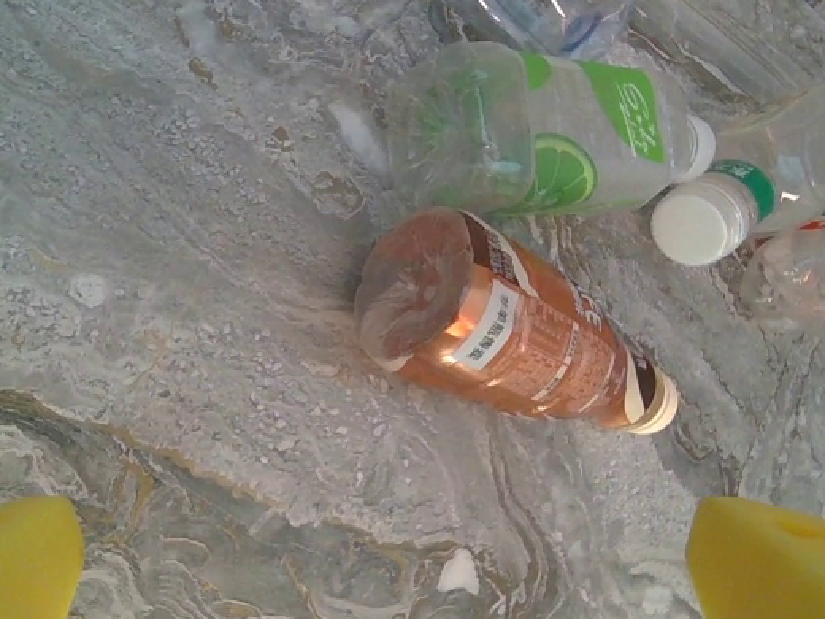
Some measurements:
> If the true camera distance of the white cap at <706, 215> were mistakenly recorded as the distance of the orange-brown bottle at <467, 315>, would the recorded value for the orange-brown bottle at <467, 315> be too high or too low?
too high
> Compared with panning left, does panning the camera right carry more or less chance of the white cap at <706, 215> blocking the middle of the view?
more
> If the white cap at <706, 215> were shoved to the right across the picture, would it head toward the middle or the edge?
the edge
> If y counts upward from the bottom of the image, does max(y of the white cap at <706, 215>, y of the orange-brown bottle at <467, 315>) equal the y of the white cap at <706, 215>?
yes
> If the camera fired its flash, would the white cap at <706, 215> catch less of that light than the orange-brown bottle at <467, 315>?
yes
